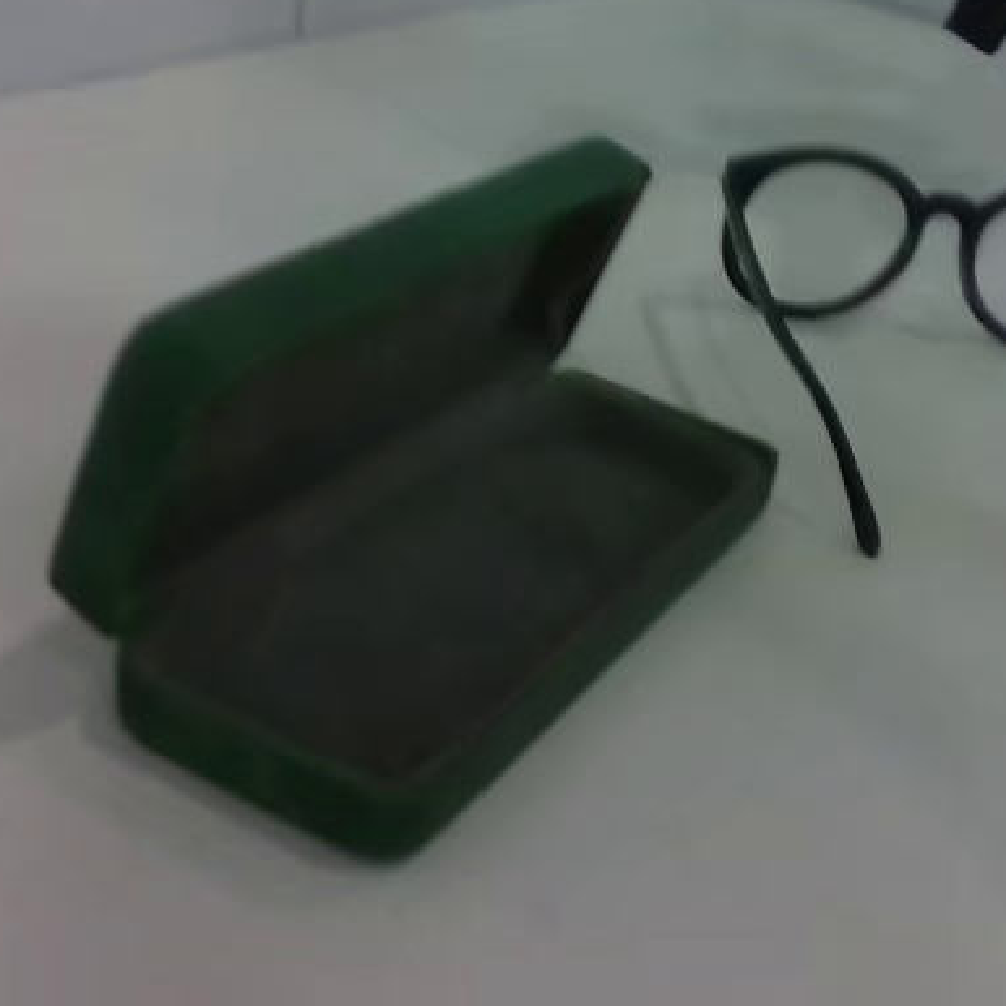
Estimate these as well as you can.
If the camera rolled a half turn around its lens axis, which side of the image would the lid be on, right or left?
right
Suppose a fan blew on the lid from the side that faces the centre of the picture. Which way would it get pushed, right or left?
left
